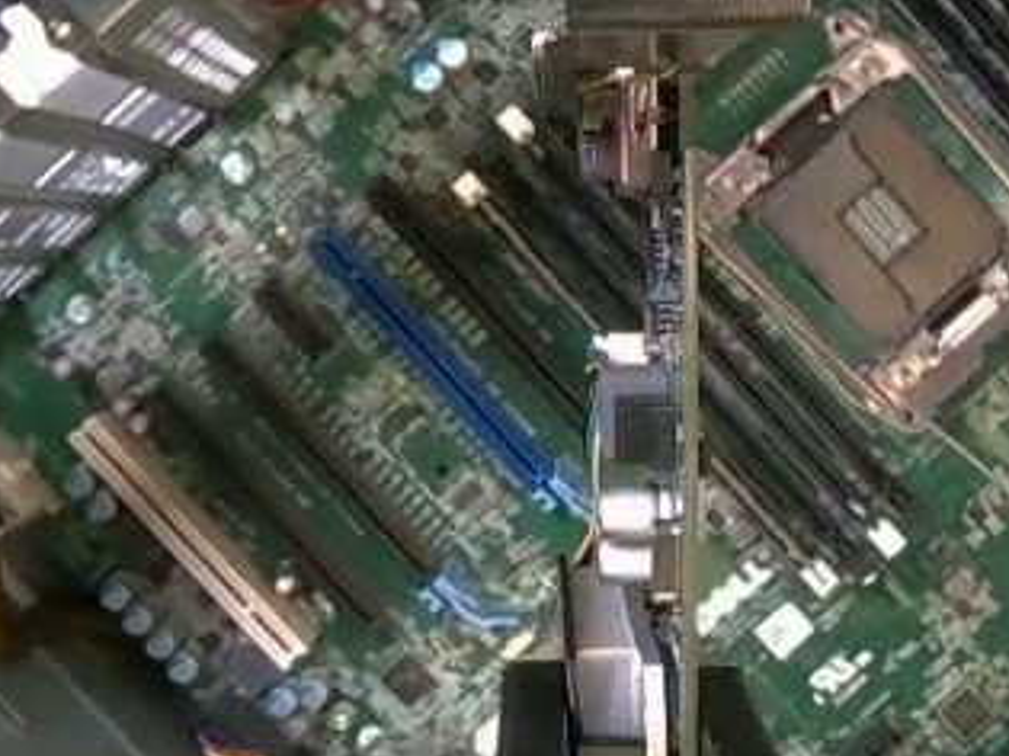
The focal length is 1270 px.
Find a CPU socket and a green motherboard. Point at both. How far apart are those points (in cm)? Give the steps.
CPU socket: pixel (898, 241), depth ≈ 34.4 cm
Green motherboard: pixel (920, 664), depth ≈ 35.1 cm
Difference across the image ≈ 11.8 cm
Depth difference = 35.1 - 34.4 = 0.7 cm
Total distance = sqrt(difference across the image^2 + depth difference^2) = sqrt(11.8^2 + 0.7^2) = 11.8 cm
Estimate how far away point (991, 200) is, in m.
0.344
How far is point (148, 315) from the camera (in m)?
0.348
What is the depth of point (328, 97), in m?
0.344
